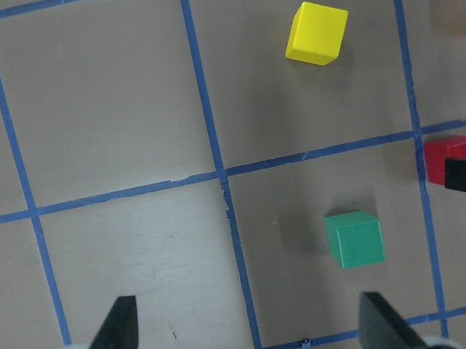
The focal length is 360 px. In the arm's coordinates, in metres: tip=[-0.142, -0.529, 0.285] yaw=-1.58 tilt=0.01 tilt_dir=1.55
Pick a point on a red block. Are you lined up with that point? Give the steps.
Red block: at (453, 147)
Spot straight below the gripper: (229, 193)
Error right in the image ≈ 0.242 m
Error up in the image ≈ 0.057 m
Image right, in the arm's axes = (cos(yaw), sin(yaw)) = (cos(-1.58), sin(-1.58)) = (-0.009, -1.000)
Image up, in the arm's axes = (-sin(yaw), cos(yaw)) = (1.000, -0.009)
Move = error right · image right + error up · image up = 0.242 · (-0.009, -1.000) + 0.057 · (1.000, -0.009) = (0.055, -0.243) m
Goal = tip + move = (-0.142, -0.529) + (0.055, -0.243) = (-0.087, -0.772) m
Distance to move = √(0.055² + (-0.243)²) = 0.249 m
Lined up (within 0.02 m)? 0.249 ≥ 0.02, so no
